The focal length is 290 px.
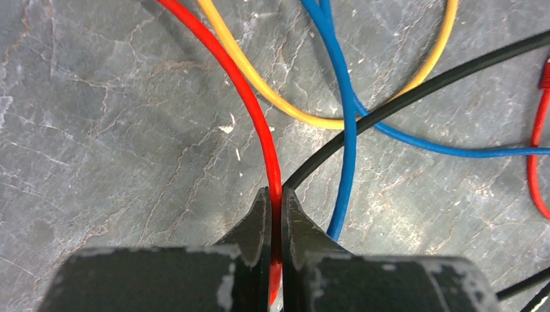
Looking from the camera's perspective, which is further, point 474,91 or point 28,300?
point 474,91

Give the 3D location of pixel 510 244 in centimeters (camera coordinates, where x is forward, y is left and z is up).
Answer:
(27.5, -23.1, -8.7)

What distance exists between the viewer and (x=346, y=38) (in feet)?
0.584

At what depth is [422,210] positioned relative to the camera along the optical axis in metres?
0.232

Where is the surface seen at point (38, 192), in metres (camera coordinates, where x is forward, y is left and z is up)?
(0.155, 0.126, -0.019)

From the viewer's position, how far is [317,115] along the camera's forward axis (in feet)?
0.611

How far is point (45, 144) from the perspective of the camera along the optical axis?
0.150m

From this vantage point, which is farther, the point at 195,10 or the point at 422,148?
the point at 422,148

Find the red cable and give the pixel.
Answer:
(254,107)

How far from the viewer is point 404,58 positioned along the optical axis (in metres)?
0.192

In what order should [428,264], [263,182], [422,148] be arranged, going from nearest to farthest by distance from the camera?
[428,264] → [263,182] → [422,148]

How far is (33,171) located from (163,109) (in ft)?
0.240

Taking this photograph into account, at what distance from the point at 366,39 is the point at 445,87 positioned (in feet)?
0.246

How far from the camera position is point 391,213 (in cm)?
22.4

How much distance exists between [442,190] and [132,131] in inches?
9.07

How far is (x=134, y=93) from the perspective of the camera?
0.155 m

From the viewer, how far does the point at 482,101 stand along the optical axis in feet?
0.721

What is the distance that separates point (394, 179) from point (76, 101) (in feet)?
0.682
